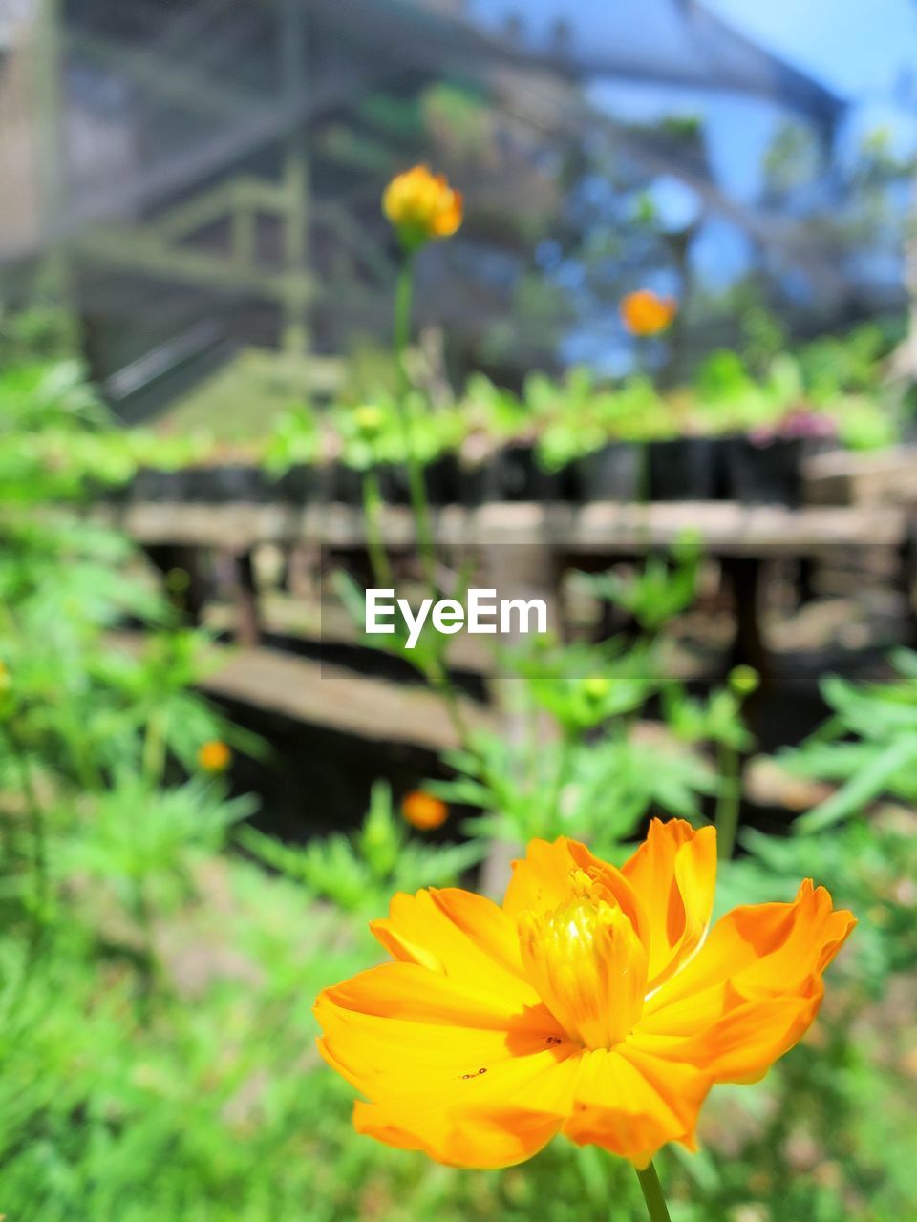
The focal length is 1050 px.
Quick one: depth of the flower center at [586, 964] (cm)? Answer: 11.0 cm
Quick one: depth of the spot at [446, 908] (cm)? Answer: 11.5 cm
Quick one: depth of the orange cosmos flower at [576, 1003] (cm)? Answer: 11.2 cm
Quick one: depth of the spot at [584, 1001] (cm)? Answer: 11.2 cm
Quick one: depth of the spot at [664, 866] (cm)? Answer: 11.6 cm
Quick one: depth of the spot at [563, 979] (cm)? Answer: 11.0 cm
